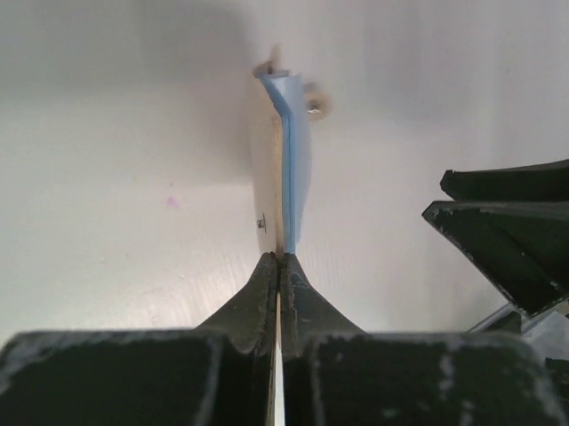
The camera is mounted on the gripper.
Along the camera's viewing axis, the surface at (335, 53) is 31 cm out.
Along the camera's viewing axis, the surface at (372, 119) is 34 cm out.
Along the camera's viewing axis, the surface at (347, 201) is 34 cm out.
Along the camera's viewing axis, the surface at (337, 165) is 33 cm out.
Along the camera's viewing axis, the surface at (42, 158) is 21 cm out.
